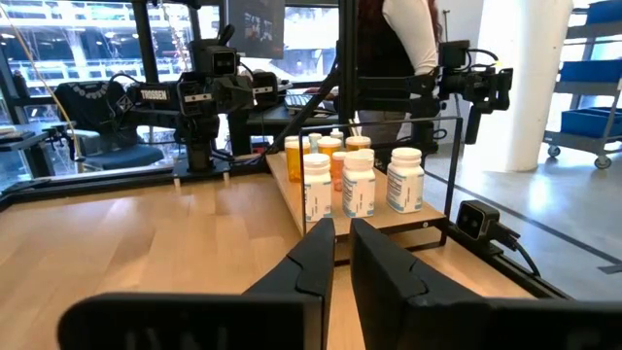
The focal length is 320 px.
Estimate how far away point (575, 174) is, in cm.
317.6
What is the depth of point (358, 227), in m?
0.094
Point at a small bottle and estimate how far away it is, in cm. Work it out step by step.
Position in the image: (360, 176)
Endpoints: (343, 184), (374, 184)
Size in pixels = 374 − 343 = 31 px
Real size ≈ 4.2 cm
Depth = focal length × real size ÷ size in pixels = 320 × 4.2 ÷ 31 = 43.4 cm
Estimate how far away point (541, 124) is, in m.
3.131
